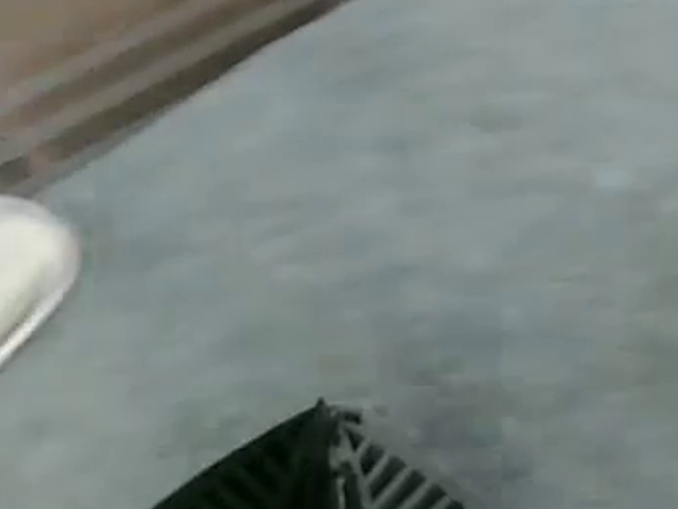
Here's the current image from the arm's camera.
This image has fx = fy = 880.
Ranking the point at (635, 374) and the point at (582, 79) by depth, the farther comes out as the point at (582, 79).
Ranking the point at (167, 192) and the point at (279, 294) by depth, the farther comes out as the point at (167, 192).
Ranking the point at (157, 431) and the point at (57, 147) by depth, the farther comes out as the point at (57, 147).
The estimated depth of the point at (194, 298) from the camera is 13 inches.
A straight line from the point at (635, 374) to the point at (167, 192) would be 9 inches long.
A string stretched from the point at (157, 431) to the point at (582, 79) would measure 8 inches.
